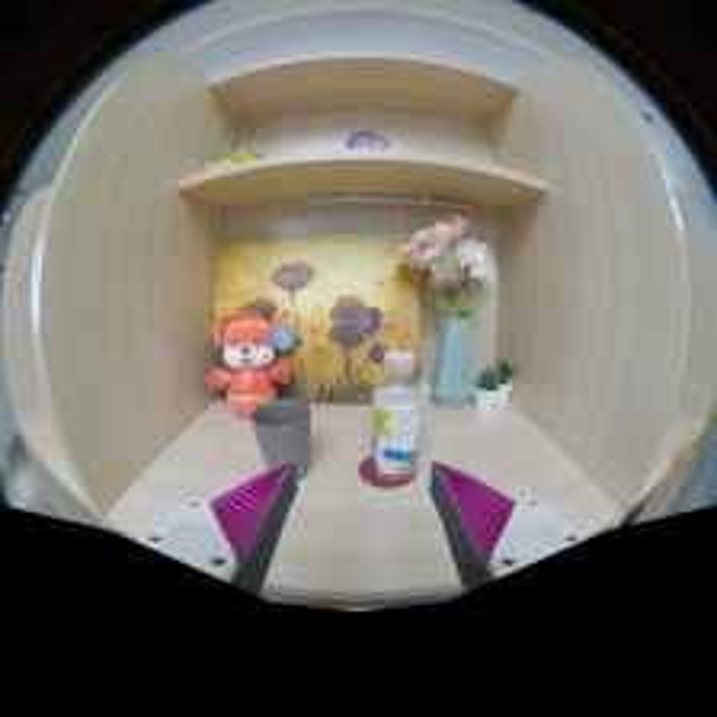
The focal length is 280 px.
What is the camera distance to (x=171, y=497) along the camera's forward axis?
296 mm

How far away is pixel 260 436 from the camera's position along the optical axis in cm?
34.3

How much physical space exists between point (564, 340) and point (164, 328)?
2.464 feet

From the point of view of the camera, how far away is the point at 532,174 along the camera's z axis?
417 mm

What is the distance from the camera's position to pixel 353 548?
25.9 cm

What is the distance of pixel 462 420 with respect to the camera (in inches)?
21.96

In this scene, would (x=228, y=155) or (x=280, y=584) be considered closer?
(x=280, y=584)

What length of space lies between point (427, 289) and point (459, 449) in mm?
402

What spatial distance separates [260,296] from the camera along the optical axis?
2.071ft

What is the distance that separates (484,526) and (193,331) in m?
0.631

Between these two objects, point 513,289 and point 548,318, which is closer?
point 548,318

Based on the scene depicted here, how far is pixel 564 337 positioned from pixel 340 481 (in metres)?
0.464

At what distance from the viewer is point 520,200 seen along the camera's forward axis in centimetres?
48.7

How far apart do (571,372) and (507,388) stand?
0.702 feet

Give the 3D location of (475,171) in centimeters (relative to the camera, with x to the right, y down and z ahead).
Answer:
(20.9, -33.6, 38.9)

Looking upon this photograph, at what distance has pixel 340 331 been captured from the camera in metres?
0.630

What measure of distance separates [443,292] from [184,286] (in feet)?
1.821

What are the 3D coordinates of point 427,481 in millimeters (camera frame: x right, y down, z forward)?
(99, 182, 374)

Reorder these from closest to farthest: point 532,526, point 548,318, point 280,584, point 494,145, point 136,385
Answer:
point 532,526 < point 280,584 < point 136,385 < point 548,318 < point 494,145

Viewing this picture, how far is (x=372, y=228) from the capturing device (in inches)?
25.59

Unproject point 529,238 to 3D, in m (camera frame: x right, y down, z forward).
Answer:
(0.382, -0.267, 0.499)

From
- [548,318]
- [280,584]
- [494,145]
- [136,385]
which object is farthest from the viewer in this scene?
[494,145]
